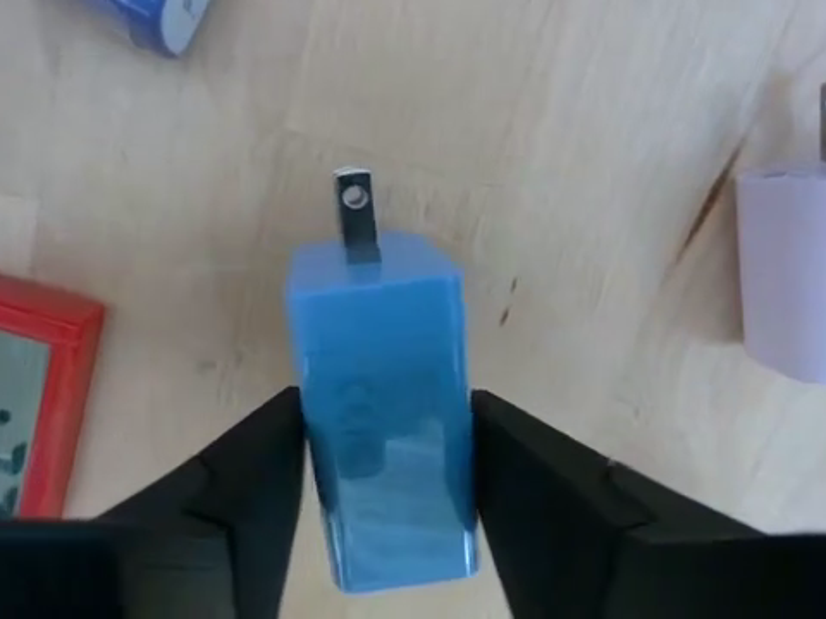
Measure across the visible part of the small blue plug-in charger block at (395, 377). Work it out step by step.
True size ≈ 2.7 cm
Opposite edges: (299, 385), (467, 372)
Size in the image = √((467 − 299)² + (385 − 372)²) = 169 px
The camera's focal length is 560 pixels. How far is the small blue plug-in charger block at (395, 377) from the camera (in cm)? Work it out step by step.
Distance = focal length × true size / size in the image = 560 × 2.7 / 169 = 8.9 cm
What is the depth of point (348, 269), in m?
0.10
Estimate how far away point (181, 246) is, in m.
0.12
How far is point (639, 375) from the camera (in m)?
0.14
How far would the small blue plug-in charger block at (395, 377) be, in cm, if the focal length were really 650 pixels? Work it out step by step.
Distance = focal length × true size / size in the image = 650 × 2.7 / 169 = 10.4 cm
